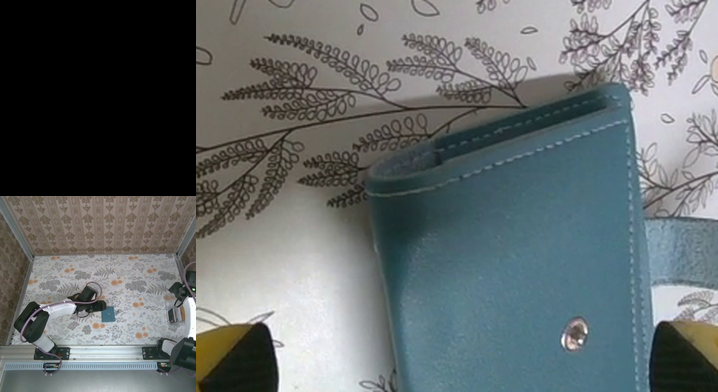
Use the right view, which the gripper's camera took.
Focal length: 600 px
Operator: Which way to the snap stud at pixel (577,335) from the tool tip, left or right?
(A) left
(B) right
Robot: B
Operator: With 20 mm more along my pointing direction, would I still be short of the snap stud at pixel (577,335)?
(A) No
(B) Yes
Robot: B
